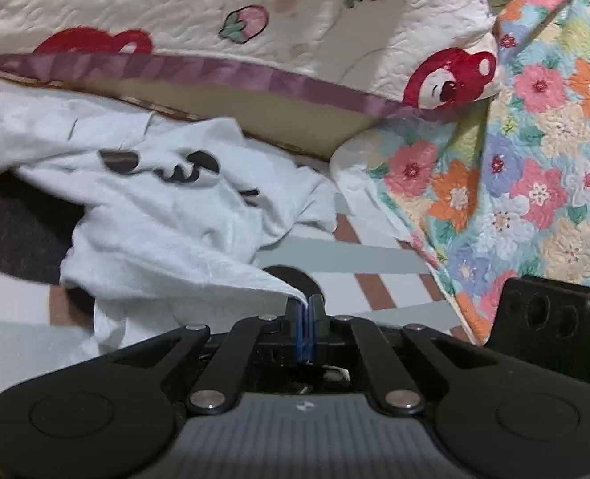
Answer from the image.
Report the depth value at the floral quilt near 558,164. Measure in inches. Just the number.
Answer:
23.5
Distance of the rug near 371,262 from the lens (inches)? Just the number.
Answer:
23.2
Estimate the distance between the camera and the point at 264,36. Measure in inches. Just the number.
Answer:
18.3
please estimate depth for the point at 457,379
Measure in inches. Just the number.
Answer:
2.5
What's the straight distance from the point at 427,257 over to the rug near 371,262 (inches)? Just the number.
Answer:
8.4
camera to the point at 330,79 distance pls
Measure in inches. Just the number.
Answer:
22.1
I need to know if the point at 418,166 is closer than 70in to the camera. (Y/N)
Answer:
Y
